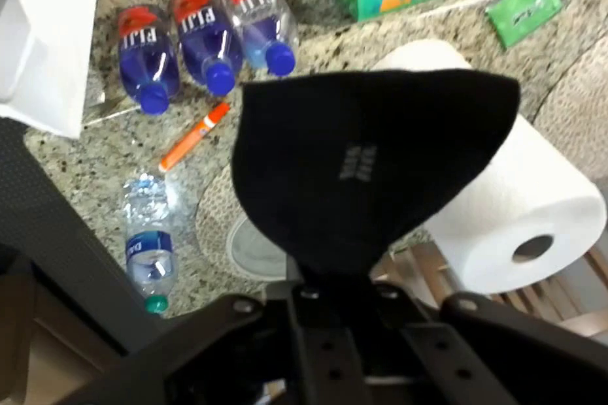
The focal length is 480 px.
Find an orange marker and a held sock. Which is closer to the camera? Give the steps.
Orange marker: pixel (193, 137), depth ≈ 59.6 cm
Held sock: pixel (367, 164), depth ≈ 11.4 cm
Comparison: 11.4 < 59.6
Closer: held sock
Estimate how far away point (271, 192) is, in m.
0.122
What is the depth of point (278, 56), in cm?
49.2
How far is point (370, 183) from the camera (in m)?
0.117
